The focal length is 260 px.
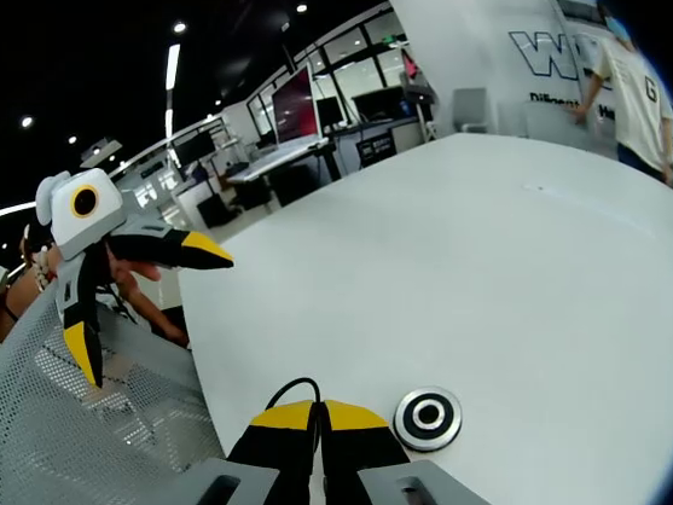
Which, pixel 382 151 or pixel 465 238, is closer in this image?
pixel 465 238

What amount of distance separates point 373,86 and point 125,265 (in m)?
3.79

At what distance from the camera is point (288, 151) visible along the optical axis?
717 mm

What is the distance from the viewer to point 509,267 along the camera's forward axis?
0.745ft

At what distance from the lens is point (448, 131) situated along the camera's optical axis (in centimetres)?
201.3

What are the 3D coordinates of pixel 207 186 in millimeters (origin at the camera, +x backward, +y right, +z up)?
(-3321, -1867, 1001)

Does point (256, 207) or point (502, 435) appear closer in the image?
point (502, 435)

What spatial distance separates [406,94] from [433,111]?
295 millimetres

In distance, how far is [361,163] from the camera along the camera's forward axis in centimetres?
207.3

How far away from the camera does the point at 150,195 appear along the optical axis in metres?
3.88

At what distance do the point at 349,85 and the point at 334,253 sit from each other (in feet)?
12.97

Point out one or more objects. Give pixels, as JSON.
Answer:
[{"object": "black rubber ring", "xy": [294, 388]}]

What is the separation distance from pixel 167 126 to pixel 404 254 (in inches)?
204.59

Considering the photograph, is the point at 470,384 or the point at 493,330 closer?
the point at 470,384

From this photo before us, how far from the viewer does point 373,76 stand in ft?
9.73

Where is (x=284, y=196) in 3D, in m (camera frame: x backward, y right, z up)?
(-2.588, -0.534, 0.591)

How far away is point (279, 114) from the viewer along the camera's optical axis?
31.69 inches

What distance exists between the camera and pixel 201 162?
3.29 meters
